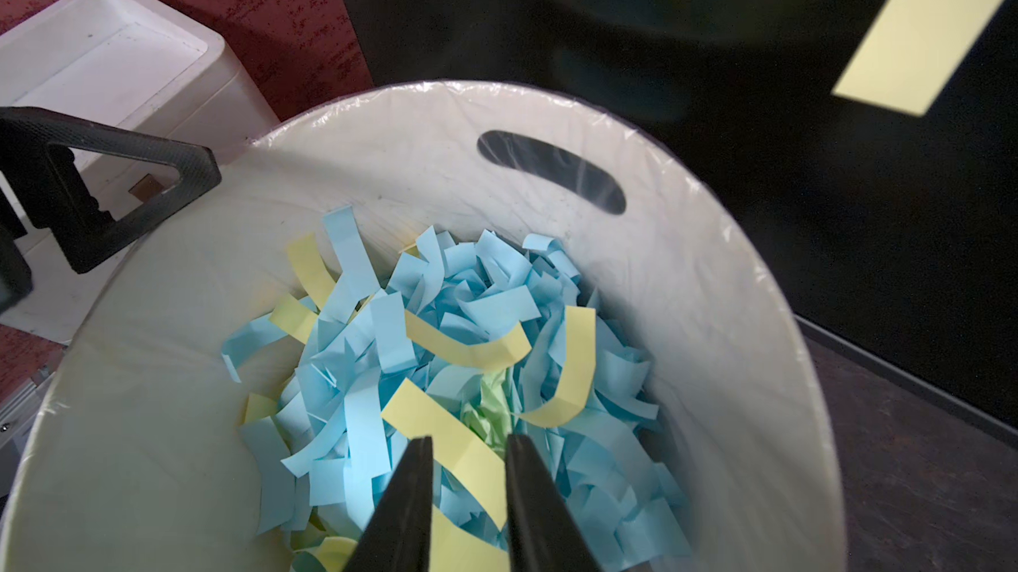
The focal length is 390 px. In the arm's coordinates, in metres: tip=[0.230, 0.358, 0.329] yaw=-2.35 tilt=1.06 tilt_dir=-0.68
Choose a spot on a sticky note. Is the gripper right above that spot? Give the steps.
Sticky note: at (415, 414)
Going straight down, the gripper lands at: (500, 484)
Gap right in the picture ≈ -0.037 m
Gap up in the picture ≈ 0.026 m
Picture right, in the arm's axes = (cos(yaw), sin(yaw)) = (cos(-2.35), sin(-2.35)) = (-0.703, -0.711)
Picture up, in the arm's axes = (-sin(yaw), cos(yaw)) = (0.711, -0.703)
Move = gap right · picture right + gap up · picture up = -0.037 · (-0.703, -0.711) + 0.026 · (0.711, -0.703) = (0.044, 0.008) m
Goal = tip + move = (0.230, 0.358) + (0.044, 0.008) = (0.274, 0.366) m
Length of the move = √(0.044² + 0.008²) = 0.045 m
Lined up (within 0.02 m)? 0.045 ≥ 0.02, so no
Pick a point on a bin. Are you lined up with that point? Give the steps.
Bin: at (136, 493)
Going straight down, the gripper lands at: (500, 484)
Gap right in the picture ≈ -0.150 m
Gap up in the picture ≈ -0.005 m
Picture right, in the arm's axes = (cos(yaw), sin(yaw)) = (cos(-2.35), sin(-2.35)) = (-0.703, -0.711)
Picture up, in the arm's axes = (-sin(yaw), cos(yaw)) = (0.711, -0.703)
Move = gap right · picture right + gap up · picture up = -0.150 · (-0.703, -0.711) + (-0.005) · (0.711, -0.703) = (0.102, 0.110) m
Goal = tip + move = (0.230, 0.358) + (0.102, 0.110) = (0.332, 0.468) m
Length of the move = √(0.102² + 0.110²) = 0.150 m
Lined up (within 0.02 m)? 0.150 ≥ 0.02, so no
